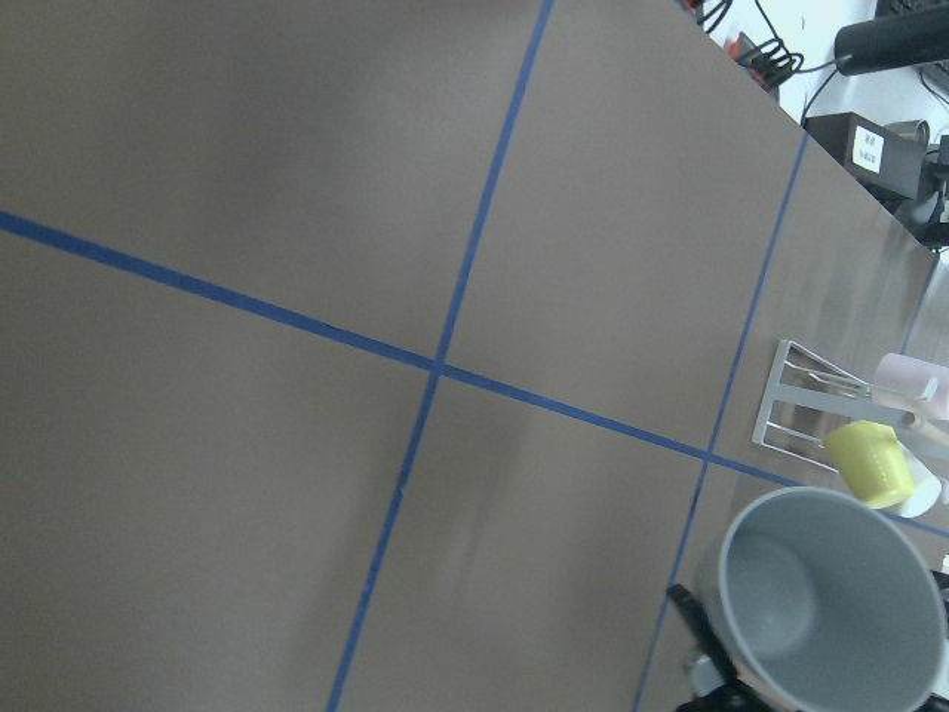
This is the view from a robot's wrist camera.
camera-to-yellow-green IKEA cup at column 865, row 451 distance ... 76 cm
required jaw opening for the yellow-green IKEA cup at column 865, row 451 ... 7 cm
